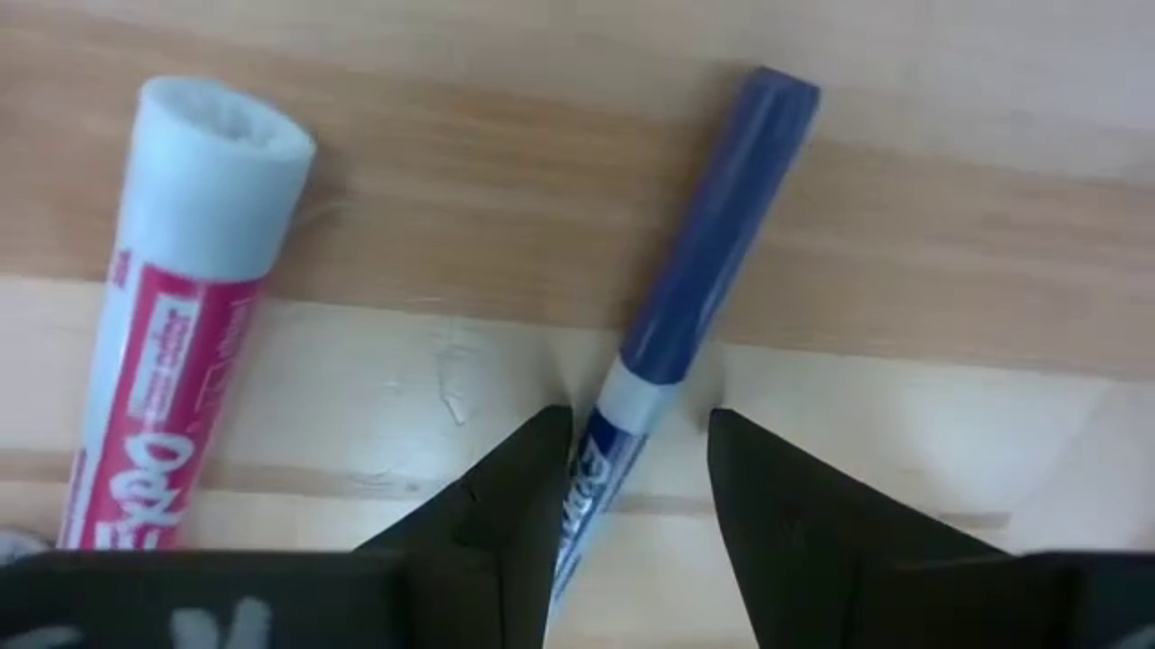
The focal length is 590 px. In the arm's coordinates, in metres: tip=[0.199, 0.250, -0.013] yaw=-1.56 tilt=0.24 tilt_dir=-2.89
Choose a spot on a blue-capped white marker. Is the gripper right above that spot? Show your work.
Blue-capped white marker: pixel (677, 343)
Spot straight below the gripper: (635, 426)
Error right in the picture ≈ 0.004 m
Error up in the picture ≈ 0.024 m
Picture right, in the arm's axes = (cos(yaw), sin(yaw)) = (cos(-1.56), sin(-1.56)) = (0.011, -1.000)
Picture up, in the arm's axes = (-sin(yaw), cos(yaw)) = (1.000, 0.011)
Move = error right * picture right + error up * picture up = 0.004 * (0.011, -1.000) + 0.024 * (1.000, 0.011) = (0.024, -0.004) m
Goal = tip + move = (0.199, 0.250) + (0.024, -0.004) = (0.223, 0.246) m
Distance to move = sqrt(0.024^2 + (-0.004)^2) = 0.024 m
Lined up (within 0.02 m)? 0.024 >= 0.02, so no
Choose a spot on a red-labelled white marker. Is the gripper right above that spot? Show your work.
Red-labelled white marker: pixel (172, 309)
Spot straight below the gripper: (635, 426)
Error right in the picture ≈ -0.063 m
Error up in the picture ≈ 0.037 m
Picture right, in the arm's axes = (cos(yaw), sin(yaw)) = (cos(-1.56), sin(-1.56)) = (0.011, -1.000)
Picture up, in the arm's axes = (-sin(yaw), cos(yaw)) = (1.000, 0.011)
Move = error right * picture right + error up * picture up = -0.063 * (0.011, -1.000) + 0.037 * (1.000, 0.011) = (0.036, 0.063) m
Goal = tip + move = (0.199, 0.250) + (0.036, 0.063) = (0.235, 0.313) m
Distance to move = sqrt(0.036^2 + 0.063^2) = 0.073 m
Lined up (within 0.02 m)? 0.073 >= 0.02, so no
